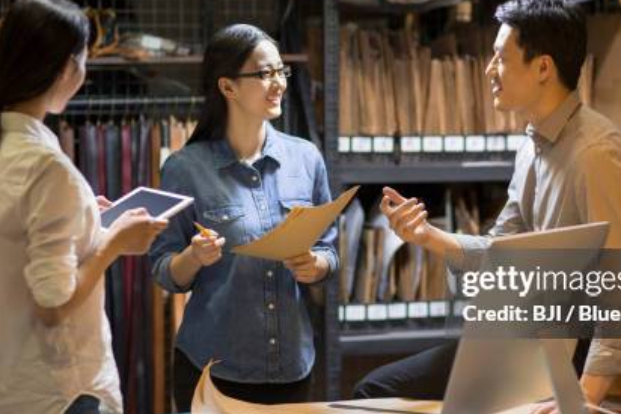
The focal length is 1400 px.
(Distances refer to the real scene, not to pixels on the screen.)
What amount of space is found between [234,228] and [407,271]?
1.58 m

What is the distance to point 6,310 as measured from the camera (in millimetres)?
3105

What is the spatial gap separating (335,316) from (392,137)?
745mm

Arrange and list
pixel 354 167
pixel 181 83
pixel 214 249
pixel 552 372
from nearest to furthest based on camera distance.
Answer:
pixel 552 372
pixel 214 249
pixel 354 167
pixel 181 83

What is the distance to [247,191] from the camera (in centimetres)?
420

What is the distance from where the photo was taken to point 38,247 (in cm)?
305

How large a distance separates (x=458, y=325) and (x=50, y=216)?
1.03 m

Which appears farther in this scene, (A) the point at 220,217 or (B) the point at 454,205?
(B) the point at 454,205

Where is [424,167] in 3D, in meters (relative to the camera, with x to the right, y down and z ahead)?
(0.45, -0.15, 5.50)

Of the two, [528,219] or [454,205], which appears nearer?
[528,219]

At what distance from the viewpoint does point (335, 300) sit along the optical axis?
17.5 feet

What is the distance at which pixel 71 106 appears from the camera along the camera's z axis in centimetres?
579

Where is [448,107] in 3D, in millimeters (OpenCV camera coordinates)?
(559, -403, 5651)

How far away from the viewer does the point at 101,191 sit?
5.60 m

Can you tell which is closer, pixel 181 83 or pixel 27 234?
pixel 27 234

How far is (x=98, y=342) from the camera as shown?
3223 mm

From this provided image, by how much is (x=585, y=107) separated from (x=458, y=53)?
1.95m

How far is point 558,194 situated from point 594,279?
18.9 inches

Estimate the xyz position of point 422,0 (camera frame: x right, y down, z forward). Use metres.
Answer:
(0.43, -0.79, 5.35)

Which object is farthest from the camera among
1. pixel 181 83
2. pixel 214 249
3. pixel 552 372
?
pixel 181 83

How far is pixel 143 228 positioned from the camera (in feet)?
10.8

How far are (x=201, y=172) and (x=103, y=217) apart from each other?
71 cm

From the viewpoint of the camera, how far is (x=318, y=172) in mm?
4341
